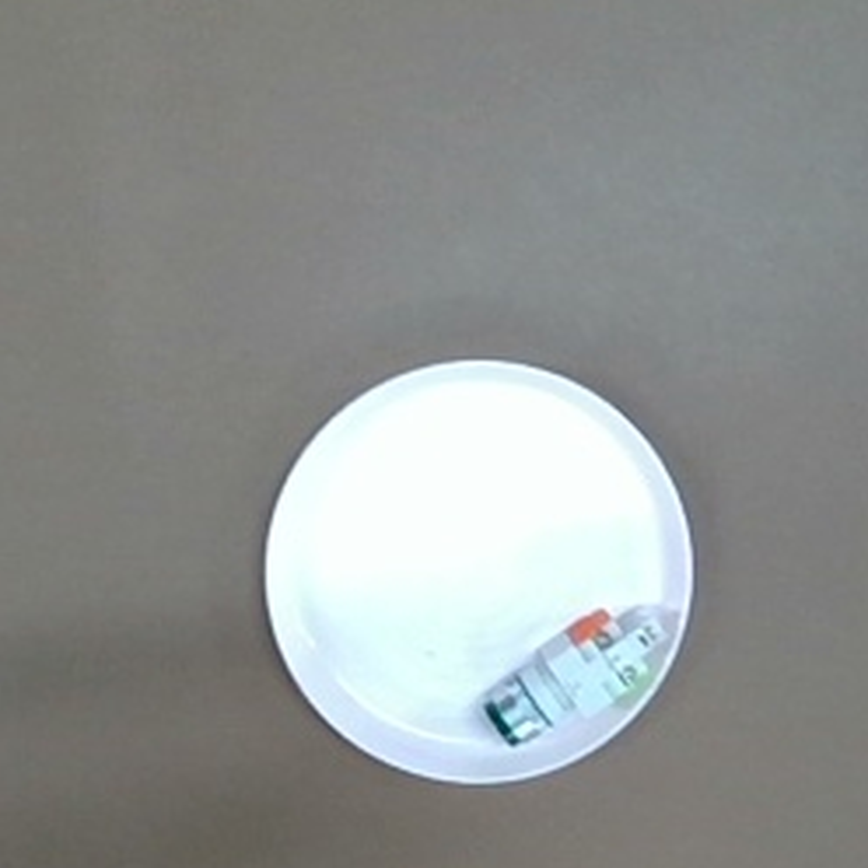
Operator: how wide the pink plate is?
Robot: 0.187 m
